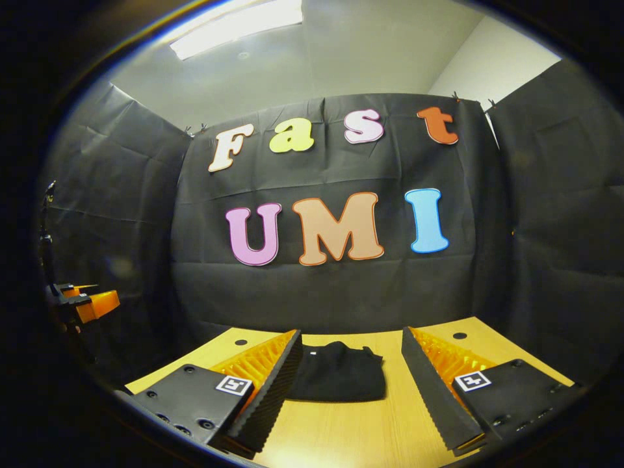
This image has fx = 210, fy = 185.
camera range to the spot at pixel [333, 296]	0.852 metres
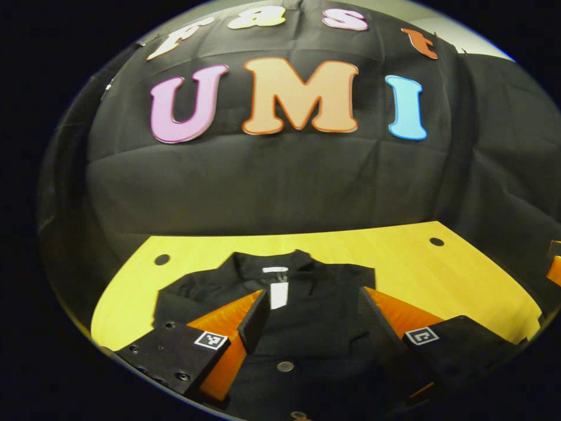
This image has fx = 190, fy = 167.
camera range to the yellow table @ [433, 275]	0.306 metres
